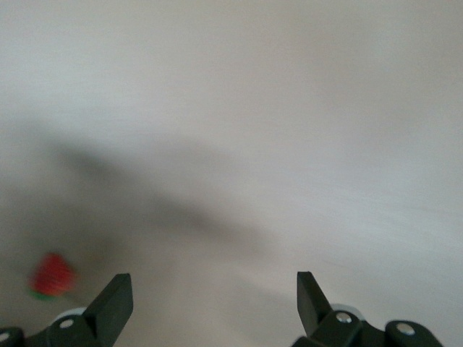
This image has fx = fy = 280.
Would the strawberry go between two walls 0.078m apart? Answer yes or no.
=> Yes
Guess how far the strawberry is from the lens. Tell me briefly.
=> The strawberry is at a depth of 0.257m.
